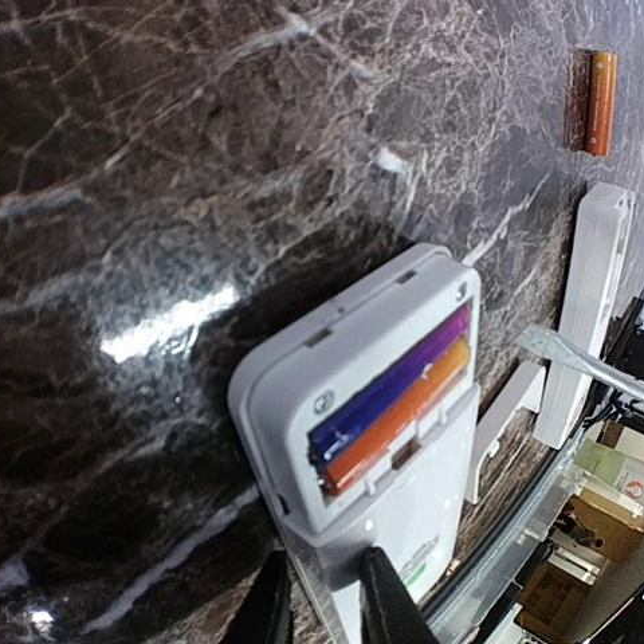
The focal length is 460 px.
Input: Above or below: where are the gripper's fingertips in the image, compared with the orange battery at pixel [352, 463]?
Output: below
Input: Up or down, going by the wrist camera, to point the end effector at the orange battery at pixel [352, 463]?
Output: up
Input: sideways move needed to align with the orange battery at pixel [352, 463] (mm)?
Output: 4mm right
